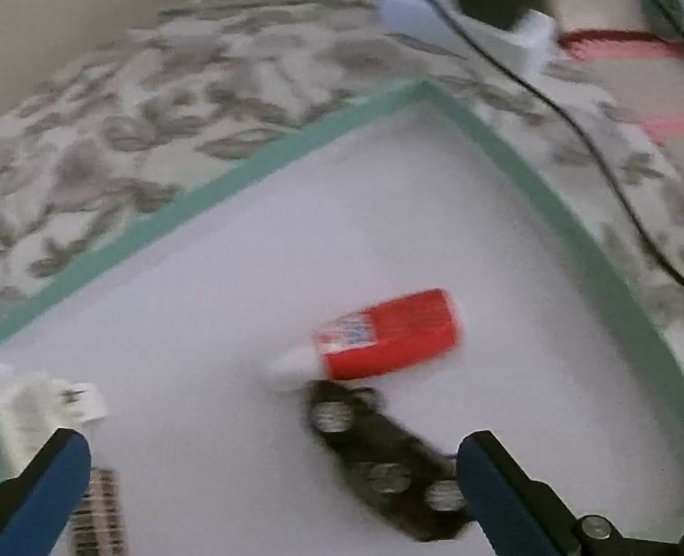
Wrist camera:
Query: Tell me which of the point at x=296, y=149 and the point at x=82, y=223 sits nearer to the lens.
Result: point at x=296, y=149
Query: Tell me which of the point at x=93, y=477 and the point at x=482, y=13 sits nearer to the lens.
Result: point at x=93, y=477
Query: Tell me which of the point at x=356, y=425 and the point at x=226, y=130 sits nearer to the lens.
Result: point at x=356, y=425
